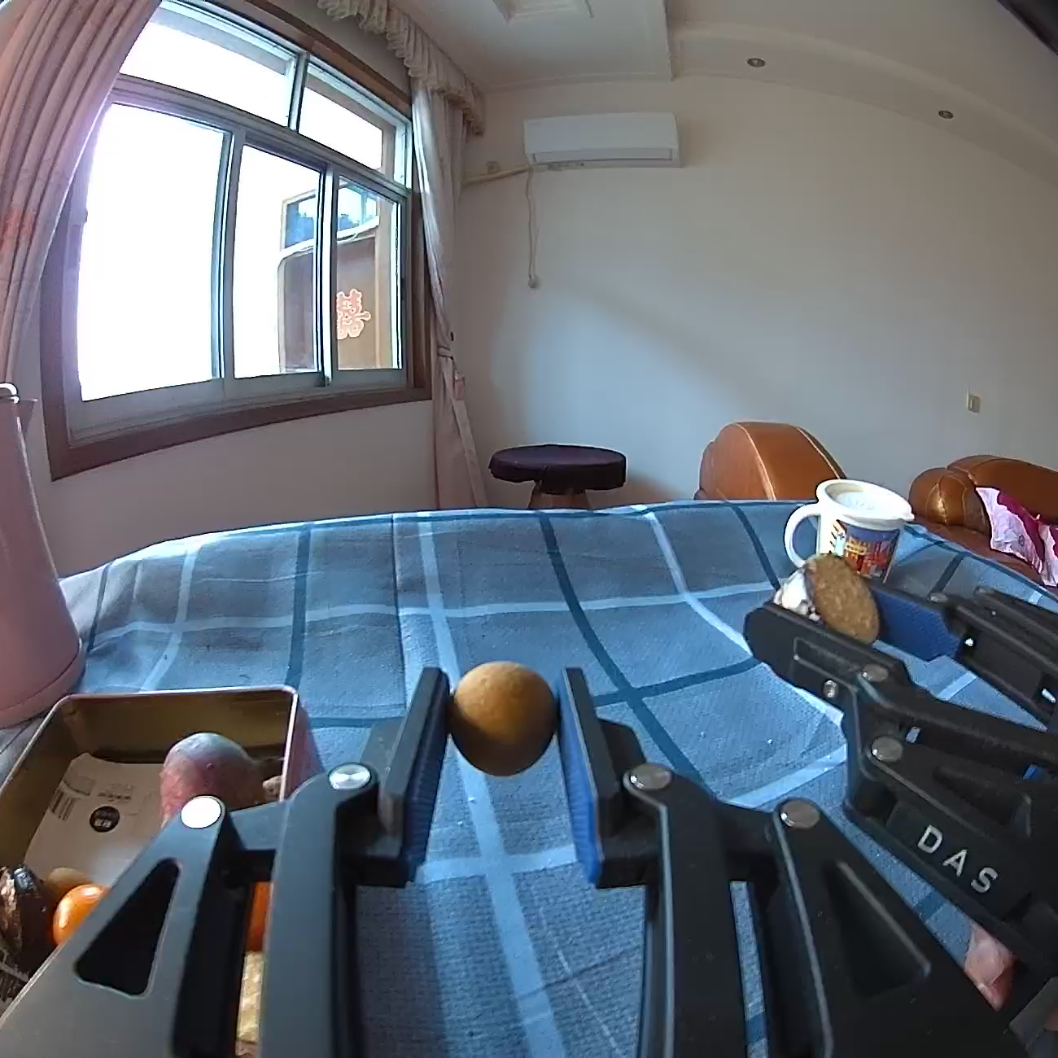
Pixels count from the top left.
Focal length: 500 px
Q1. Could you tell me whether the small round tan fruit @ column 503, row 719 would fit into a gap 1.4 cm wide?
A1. No.

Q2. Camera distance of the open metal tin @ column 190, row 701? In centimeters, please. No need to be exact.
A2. 21 cm.

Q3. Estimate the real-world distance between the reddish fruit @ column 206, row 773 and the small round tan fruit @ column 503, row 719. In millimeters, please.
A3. 138 mm.

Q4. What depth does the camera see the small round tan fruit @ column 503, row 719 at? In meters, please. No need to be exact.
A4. 0.10 m.

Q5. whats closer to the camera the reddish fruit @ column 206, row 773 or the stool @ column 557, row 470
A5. The reddish fruit.

